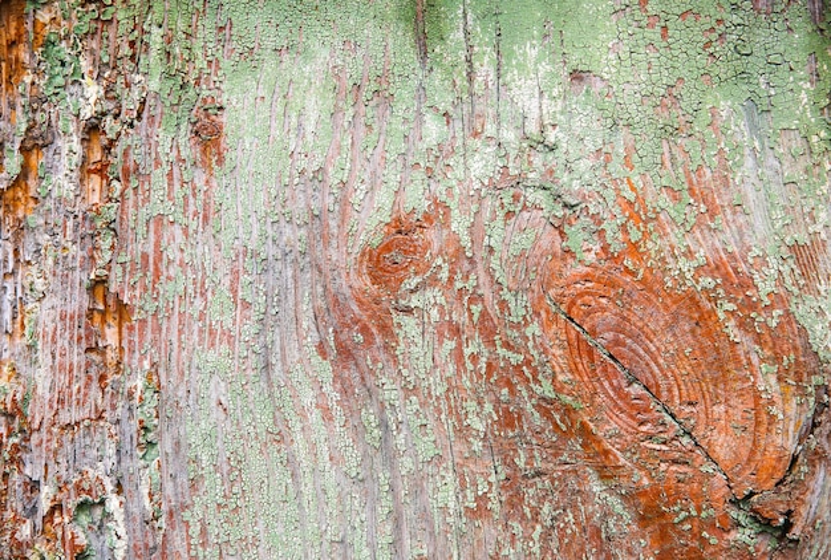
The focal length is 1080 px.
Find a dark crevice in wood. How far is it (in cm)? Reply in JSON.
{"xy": [641, 386], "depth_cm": 20.9}
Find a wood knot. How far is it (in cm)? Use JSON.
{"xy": [397, 259], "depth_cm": 21.7}
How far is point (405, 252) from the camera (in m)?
0.217
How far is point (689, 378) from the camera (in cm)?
20.9
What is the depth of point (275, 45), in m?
0.224
